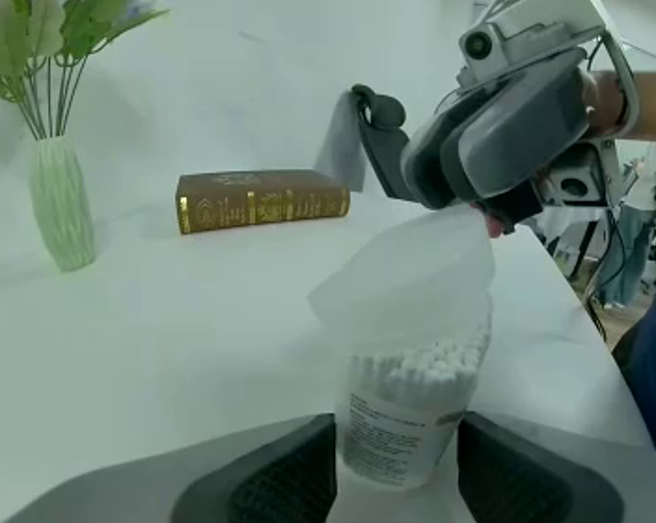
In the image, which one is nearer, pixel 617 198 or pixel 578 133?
pixel 578 133

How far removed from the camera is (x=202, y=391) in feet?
0.480

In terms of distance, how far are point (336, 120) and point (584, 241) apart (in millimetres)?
2393

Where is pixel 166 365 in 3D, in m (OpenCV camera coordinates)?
(-0.101, 0.061, 0.162)

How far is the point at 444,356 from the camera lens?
0.068m

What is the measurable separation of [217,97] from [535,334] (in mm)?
635

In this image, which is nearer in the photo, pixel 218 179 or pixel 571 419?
pixel 571 419

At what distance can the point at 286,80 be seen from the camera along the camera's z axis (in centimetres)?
67.8

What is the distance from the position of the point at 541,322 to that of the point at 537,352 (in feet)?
0.155

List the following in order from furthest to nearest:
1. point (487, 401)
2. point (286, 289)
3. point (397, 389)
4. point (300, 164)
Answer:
point (300, 164) → point (286, 289) → point (487, 401) → point (397, 389)

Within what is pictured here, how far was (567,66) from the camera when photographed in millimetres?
78

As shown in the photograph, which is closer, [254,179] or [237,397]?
[237,397]

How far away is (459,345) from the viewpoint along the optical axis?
2.77 inches

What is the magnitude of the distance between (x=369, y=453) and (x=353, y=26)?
1.222 metres

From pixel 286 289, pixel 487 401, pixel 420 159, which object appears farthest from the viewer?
pixel 286 289

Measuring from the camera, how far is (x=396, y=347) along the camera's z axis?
0.234 ft

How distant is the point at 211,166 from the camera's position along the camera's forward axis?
55.3 cm

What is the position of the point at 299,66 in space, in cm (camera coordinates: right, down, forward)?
(-10.0, -53.3, 70.5)

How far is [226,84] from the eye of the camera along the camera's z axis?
52.2 cm

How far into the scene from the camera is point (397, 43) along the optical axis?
1.314 m

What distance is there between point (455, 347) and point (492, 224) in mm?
118

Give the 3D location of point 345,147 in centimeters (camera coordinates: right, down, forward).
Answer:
(6.0, -46.3, 111.4)

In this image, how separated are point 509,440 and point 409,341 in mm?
40
